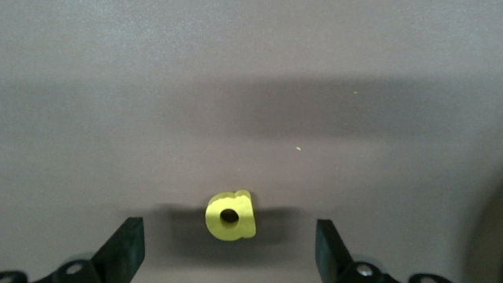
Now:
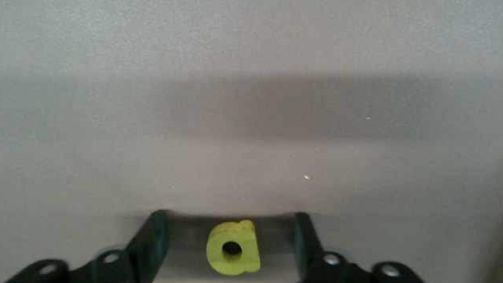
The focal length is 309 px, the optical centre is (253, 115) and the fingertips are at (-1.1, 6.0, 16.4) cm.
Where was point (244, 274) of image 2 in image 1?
[241, 240]
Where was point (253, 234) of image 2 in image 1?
[249, 201]
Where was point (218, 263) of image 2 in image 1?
[216, 229]
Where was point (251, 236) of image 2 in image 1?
[247, 203]
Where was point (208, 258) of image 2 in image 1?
[207, 224]
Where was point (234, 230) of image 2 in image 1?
[231, 198]
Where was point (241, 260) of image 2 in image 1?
[237, 226]
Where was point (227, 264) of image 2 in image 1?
[225, 230]
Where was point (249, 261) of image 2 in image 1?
[245, 227]
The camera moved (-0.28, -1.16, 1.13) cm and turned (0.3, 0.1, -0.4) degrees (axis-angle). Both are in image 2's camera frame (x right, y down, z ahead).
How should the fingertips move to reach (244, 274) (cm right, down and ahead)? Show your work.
Same point in image 1: (241, 240)
Lens distortion: small
Without the rotation = (241, 240) rotated by (-0.3, -0.1, 0.4) degrees = (240, 242)
Parallax in y = 242 - 274 = -32 px
Pixels from centre = 242 - 115 = 127 px
Depth = (focal length · move down - pixels from centre · move ahead) / parallax = (309 · (-1.16) - 127 · 1.13) / (-32) = (-358.44 - 143.51) / (-32) = -501.95 / (-32) = 15.7 cm
Right of the camera = (x - centre x) · depth / focal length = (244 - 253) · 15.7 / 309 = -0.5 cm
Down from the camera = (y - centre y) · depth / focal length = (274 - 115) · 15.7 / 309 = 8.1 cm
From the fingertips = (right, down, depth) - fingertips = (-0.5, 8.1, 15.7) - (-1.1, 6.0, 16.4) = (0.6, 2.1, -0.7) cm
Would the fingertips close on that exact spot? no
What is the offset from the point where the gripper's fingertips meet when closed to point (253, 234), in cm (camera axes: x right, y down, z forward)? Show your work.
Same point in image 1: (249, 201)
Lens distortion: small
Without the rotation = (249, 201) rotated by (-0.3, -0.1, 0.4) degrees = (248, 203)
Parallax in y = 203 - 234 = -31 px
Pixels from centre = 203 - 115 = 88 px
Depth = (focal length · move down - pixels from centre · move ahead) / parallax = (309 · (-1.16) - 88 · 1.13) / (-31) = (-358.44 - 99.44) / (-31) = -457.88 / (-31) = 14.8 cm
Right of the camera = (x - centre x) · depth / focal length = (253 - 253) · 14.8 / 309 = 0.0 cm
Down from the camera = (y - centre y) · depth / focal length = (234 - 115) · 14.8 / 309 = 5.7 cm
From the fingertips = (right, down, depth) - fingertips = (0.0, 5.7, 14.8) - (-1.1, 6.0, 16.4) = (1.1, -0.3, -1.6) cm
Would the fingertips close on that exact spot? yes
